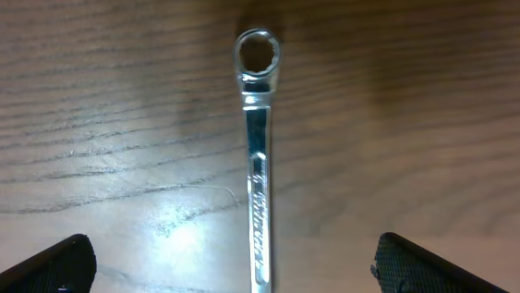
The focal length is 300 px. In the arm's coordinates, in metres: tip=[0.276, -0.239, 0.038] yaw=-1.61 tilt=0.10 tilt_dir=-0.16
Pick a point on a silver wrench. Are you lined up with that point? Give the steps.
Silver wrench: pixel (257, 46)
Going straight down, the gripper lands at: (228, 187)
Offset right in the picture ≈ 0.011 m
Offset up in the picture ≈ 0.063 m
Picture right, in the arm's axes = (cos(yaw), sin(yaw)) = (cos(-1.61), sin(-1.61)) = (-0.039, -0.999)
Picture up, in the arm's axes = (-sin(yaw), cos(yaw)) = (0.999, -0.039)
Move = offset right × picture right + offset up × picture up = 0.011 × (-0.039, -0.999) + 0.063 × (0.999, -0.039) = (0.063, -0.013) m
Target = tip + move = (0.276, -0.239) + (0.063, -0.013) = (0.339, -0.252) m
Length of the move = √(0.063² + (-0.013)²) = 0.064 m
Lined up (within 0.02 m)? 0.064 ≥ 0.02, so no
